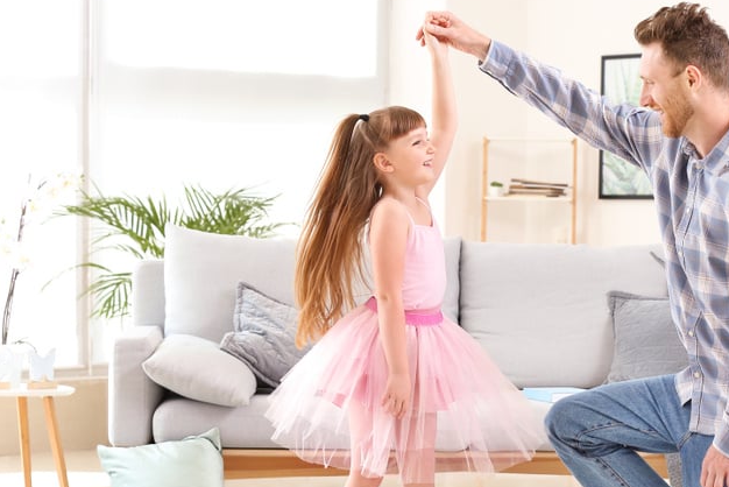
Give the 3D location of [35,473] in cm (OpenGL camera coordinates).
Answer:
(-131, -91, -540)

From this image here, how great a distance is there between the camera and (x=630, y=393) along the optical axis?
2.96 meters

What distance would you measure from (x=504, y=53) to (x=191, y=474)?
1.50 metres

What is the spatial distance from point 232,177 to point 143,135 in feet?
1.67

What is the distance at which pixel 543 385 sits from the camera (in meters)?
4.43

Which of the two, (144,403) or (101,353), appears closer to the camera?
(144,403)

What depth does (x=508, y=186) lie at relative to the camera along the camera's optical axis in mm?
7367

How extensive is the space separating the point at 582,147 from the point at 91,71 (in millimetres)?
2678

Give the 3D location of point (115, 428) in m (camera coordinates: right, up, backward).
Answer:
(-0.71, -0.53, -3.87)

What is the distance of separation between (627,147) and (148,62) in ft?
13.7

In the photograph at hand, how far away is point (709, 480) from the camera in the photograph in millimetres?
2675

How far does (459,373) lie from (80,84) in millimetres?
4061

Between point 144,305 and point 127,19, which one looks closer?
point 144,305

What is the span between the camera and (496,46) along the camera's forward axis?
9.79 feet

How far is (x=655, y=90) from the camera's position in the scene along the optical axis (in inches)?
110

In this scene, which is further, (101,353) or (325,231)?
(101,353)

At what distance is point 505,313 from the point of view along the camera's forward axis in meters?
4.57

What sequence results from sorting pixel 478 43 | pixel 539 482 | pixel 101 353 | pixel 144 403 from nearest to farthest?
1. pixel 478 43
2. pixel 144 403
3. pixel 539 482
4. pixel 101 353

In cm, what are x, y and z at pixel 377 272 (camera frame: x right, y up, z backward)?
(3, -6, -289)

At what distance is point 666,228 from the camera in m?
2.89

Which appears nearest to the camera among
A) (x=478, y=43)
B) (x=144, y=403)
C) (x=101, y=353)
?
(x=478, y=43)

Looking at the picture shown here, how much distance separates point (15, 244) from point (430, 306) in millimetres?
1951

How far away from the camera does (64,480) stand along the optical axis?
4204mm
